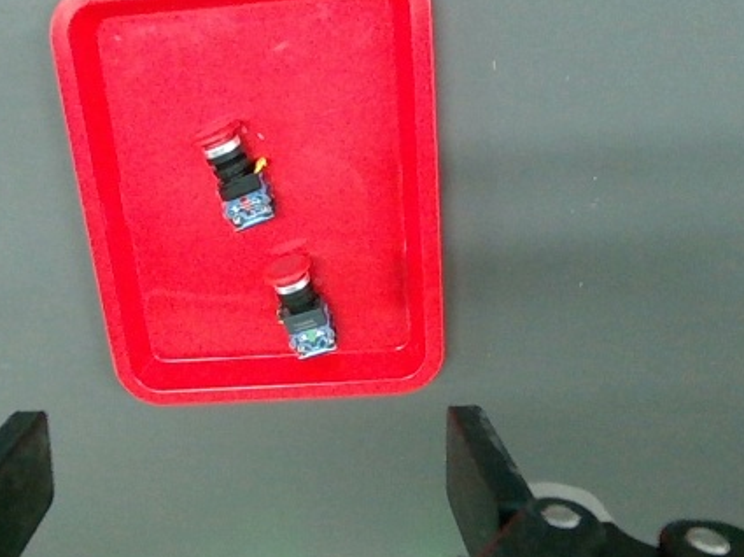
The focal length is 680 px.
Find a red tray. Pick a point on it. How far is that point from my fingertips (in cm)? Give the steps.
Where the fingertips would meet: pixel (251, 453), depth ≈ 16.4 cm
Red tray: pixel (310, 53), depth ≈ 49.1 cm
Forward = object depth - fingertip depth = 49.1 - 16.4 = 32.7 cm
Right of the fingertips ≈ 2.2 cm
Down from the fingertips ≈ -16.6 cm
Straight-line distance = √(forward² + right² + down²) = √(32.7² + 2.2² + (-16.6)²) = 36.7 cm
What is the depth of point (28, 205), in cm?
54.1
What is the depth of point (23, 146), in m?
0.527
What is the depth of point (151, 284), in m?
0.555
